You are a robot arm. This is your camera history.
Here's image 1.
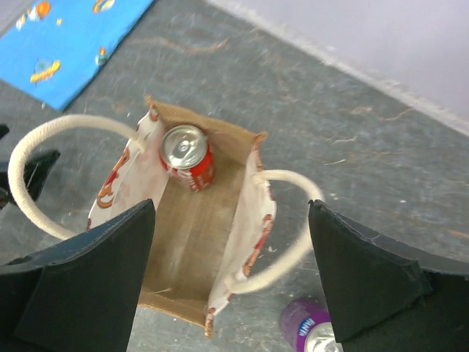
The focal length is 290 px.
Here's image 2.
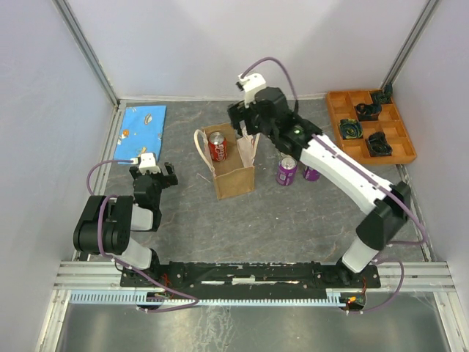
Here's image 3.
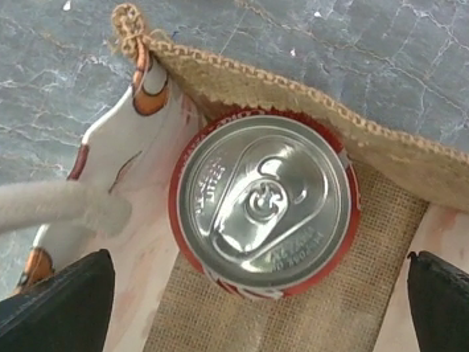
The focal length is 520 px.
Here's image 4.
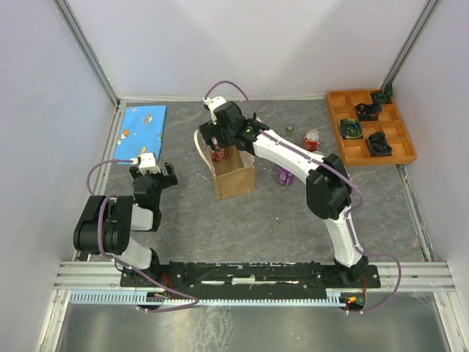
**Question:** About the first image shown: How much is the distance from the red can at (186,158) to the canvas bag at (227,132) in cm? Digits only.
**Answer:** 5.5

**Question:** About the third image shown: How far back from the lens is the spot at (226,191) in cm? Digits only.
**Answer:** 15.9

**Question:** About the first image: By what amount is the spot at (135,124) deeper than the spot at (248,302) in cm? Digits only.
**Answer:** 6.4

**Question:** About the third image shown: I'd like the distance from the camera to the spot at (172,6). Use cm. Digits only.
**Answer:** 28.1

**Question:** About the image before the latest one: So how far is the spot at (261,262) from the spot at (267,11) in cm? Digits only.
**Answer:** 16.6

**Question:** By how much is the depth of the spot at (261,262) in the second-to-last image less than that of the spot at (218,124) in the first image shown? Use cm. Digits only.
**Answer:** 14.8

